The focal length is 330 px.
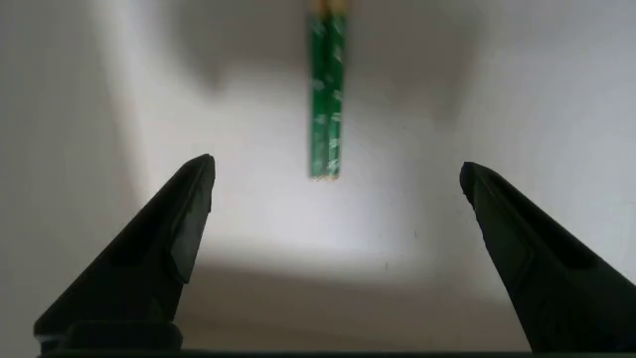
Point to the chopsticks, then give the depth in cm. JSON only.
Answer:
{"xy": [328, 108], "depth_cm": 14.6}

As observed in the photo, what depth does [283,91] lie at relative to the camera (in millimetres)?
146

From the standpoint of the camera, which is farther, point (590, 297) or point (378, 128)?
point (378, 128)

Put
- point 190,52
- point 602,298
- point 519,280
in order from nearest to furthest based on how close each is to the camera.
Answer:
1. point 602,298
2. point 519,280
3. point 190,52

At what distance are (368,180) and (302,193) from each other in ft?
0.115

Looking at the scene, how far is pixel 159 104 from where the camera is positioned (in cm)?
15.1

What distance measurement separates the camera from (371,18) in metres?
0.128

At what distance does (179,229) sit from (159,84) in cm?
8.9

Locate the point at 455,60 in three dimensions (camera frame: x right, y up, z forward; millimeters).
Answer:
(59, 50, 136)

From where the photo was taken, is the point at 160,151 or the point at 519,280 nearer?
the point at 519,280

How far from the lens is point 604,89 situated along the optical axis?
138 mm

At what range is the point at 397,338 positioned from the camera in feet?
0.749

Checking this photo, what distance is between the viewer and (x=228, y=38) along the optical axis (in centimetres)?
13.5

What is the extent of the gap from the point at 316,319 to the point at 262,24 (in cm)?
18.7

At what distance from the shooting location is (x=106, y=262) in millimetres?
71

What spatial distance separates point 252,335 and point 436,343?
0.130 meters

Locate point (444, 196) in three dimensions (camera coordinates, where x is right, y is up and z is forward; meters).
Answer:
(0.066, -0.009, 0.167)

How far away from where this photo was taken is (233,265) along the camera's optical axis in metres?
0.204
